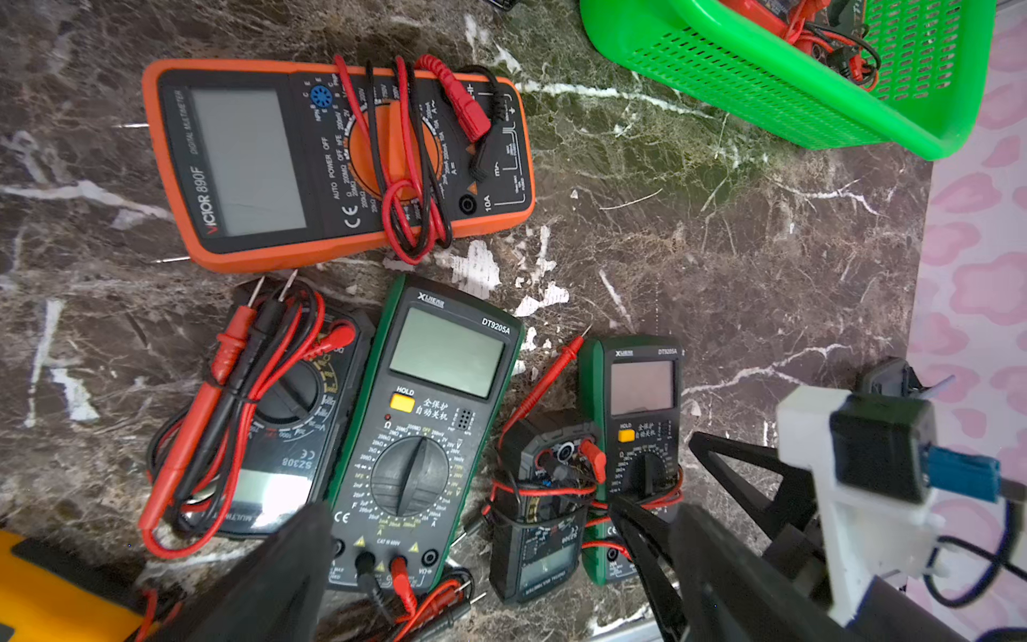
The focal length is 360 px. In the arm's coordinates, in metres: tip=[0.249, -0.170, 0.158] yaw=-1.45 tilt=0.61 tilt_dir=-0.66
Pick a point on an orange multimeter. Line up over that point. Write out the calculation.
Orange multimeter: pixel (334, 160)
Spot straight below the gripper: (409, 406)
Gap right in the picture ≈ -0.036 m
Gap up in the picture ≈ 0.114 m
Picture right, in the arm's axes = (cos(yaw), sin(yaw)) = (cos(-1.45), sin(-1.45)) = (0.121, -0.993)
Picture up, in the arm's axes = (-sin(yaw), cos(yaw)) = (0.993, 0.121)
Move = gap right × picture right + gap up × picture up = -0.036 × (0.121, -0.993) + 0.114 × (0.993, 0.121) = (0.109, 0.050) m
Goal = tip + move = (0.249, -0.170) + (0.109, 0.050) = (0.358, -0.120) m
Distance to move = √(0.109² + 0.050²) = 0.120 m
Lined up before the move (within 0.02 m)? 0.120 ≥ 0.02, so no
